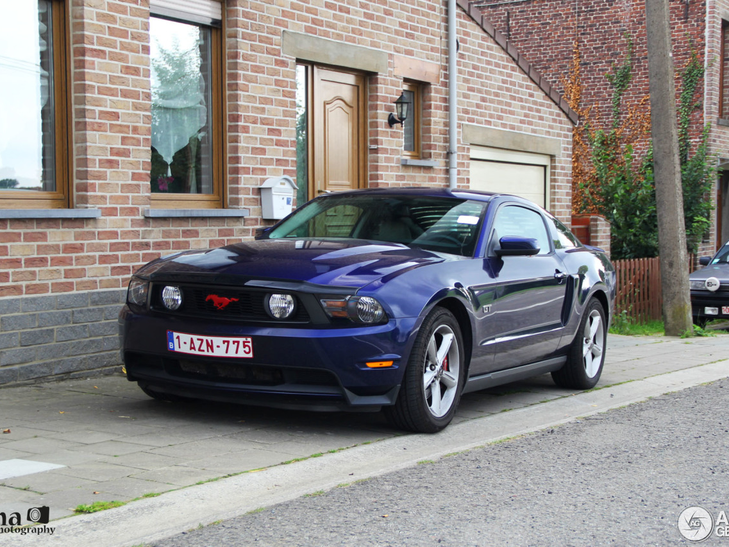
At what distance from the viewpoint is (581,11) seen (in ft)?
76.7

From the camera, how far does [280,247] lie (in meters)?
6.43

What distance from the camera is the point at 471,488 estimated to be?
485 centimetres

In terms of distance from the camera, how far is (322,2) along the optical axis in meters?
11.1

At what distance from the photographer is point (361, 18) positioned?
462 inches

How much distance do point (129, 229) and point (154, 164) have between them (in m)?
0.91

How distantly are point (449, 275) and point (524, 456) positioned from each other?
1243 millimetres

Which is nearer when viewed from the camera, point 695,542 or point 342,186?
point 695,542

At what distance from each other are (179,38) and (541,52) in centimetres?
1583

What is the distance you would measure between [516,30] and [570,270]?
1773 centimetres

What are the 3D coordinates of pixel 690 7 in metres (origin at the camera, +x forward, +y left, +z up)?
(21.98, -7.22, 5.90)

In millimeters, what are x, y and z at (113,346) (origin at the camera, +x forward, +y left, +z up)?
(8367, 2126, -618)

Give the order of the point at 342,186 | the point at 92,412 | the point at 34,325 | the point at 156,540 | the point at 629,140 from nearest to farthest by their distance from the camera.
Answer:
the point at 156,540
the point at 92,412
the point at 34,325
the point at 342,186
the point at 629,140

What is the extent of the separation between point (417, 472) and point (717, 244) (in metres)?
20.5

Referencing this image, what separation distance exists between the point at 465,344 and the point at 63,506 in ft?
9.75

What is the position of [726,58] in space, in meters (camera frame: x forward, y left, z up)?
(23.23, -8.49, 5.05)

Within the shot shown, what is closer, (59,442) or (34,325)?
(59,442)

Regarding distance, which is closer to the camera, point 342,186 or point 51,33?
point 51,33

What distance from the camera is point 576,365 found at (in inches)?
316

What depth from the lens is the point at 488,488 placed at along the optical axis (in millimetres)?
4858

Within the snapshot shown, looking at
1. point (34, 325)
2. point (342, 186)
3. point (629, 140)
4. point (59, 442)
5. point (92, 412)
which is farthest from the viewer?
point (629, 140)

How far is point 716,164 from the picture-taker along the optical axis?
854 inches

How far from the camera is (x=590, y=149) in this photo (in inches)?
905
